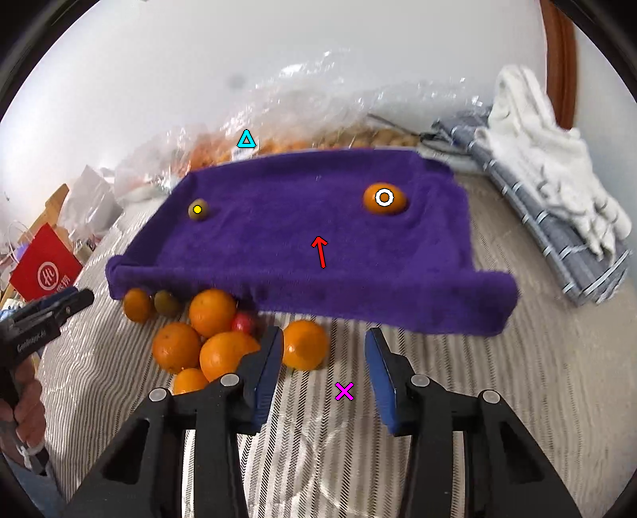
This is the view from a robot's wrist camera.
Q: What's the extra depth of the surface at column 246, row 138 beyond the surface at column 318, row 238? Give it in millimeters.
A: 135 millimeters
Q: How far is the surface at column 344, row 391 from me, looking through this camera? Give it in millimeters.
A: 141 millimeters
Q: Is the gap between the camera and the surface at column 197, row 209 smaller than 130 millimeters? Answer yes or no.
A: No
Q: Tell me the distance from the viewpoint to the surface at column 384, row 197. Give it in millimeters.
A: 219 millimeters
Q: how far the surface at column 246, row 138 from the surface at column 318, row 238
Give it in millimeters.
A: 269 millimeters
